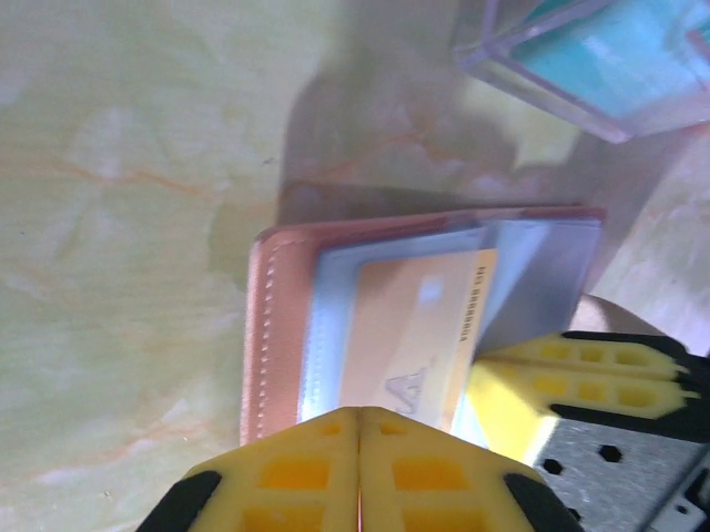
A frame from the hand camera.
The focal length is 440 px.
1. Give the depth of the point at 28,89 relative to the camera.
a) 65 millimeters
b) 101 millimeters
a)
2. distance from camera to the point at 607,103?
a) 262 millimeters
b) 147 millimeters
b)
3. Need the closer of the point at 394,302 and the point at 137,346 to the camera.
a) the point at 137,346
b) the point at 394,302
a)
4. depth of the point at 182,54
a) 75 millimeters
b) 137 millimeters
a)
